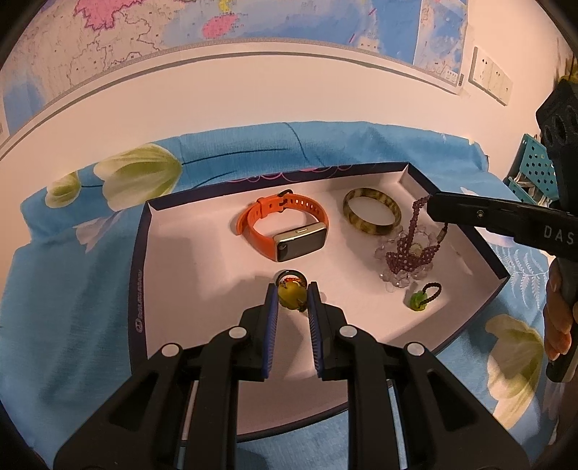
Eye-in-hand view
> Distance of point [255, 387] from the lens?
Looks like 10.8 cm.
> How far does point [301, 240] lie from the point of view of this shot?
Maybe 16.2 cm.
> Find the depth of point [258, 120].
About 25.1 cm from the camera.
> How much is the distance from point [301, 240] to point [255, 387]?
Just about 10.5 cm.
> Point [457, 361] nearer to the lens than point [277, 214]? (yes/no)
yes
